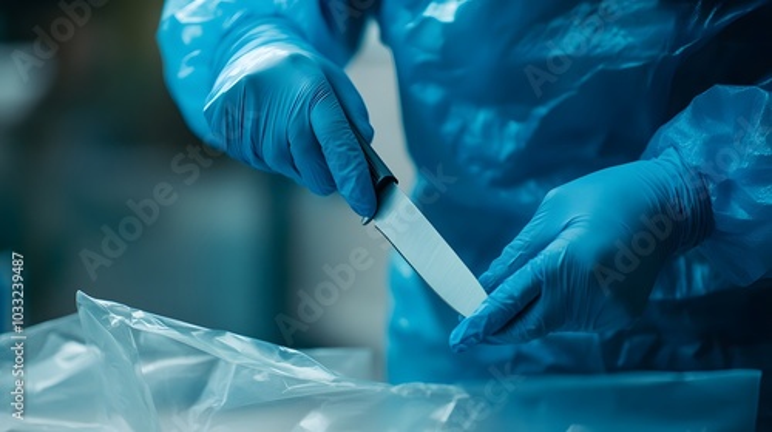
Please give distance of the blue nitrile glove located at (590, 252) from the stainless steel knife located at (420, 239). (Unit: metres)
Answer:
It's about 0.110m.
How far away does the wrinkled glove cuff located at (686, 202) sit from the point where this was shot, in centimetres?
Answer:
It's about 84.8cm away.
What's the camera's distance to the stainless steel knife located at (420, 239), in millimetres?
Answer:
It's roughly 827mm from the lens.
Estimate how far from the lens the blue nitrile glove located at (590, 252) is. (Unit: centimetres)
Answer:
Close to 80.9cm.
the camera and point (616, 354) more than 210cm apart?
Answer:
No.
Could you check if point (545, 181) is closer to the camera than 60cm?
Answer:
No.
